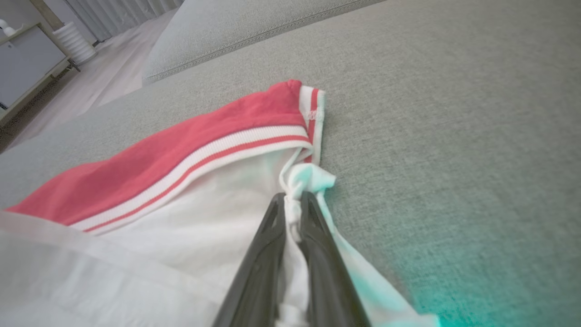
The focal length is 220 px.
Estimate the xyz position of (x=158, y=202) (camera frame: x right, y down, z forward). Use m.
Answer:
(-0.061, 0.009, 0.103)

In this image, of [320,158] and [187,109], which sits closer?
[320,158]

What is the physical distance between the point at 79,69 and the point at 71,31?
0.451 m

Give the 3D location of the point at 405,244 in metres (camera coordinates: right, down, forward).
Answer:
(0.042, 0.023, 0.081)

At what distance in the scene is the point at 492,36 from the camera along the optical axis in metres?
0.140

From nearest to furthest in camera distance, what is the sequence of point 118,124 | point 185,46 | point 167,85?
1. point 118,124
2. point 167,85
3. point 185,46

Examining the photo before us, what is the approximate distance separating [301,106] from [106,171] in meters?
0.110

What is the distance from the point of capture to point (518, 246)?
0.072 meters

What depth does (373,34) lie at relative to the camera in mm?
179

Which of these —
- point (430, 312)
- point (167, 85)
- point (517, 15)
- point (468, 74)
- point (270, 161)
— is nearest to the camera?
point (430, 312)

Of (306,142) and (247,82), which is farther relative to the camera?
(247,82)

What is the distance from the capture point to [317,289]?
0.204 feet

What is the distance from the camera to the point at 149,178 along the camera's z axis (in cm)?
11.1

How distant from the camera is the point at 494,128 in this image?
0.099 metres

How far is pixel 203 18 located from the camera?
450mm

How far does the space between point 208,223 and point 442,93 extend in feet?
0.446

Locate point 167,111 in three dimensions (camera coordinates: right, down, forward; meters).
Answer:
(-0.103, -0.059, 0.186)

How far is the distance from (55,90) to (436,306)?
3.150 meters

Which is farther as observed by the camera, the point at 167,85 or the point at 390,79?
the point at 167,85

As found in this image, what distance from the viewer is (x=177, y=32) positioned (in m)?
0.454

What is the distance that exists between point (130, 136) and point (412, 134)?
200 millimetres

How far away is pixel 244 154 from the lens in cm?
9.8

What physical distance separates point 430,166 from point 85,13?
4244 millimetres
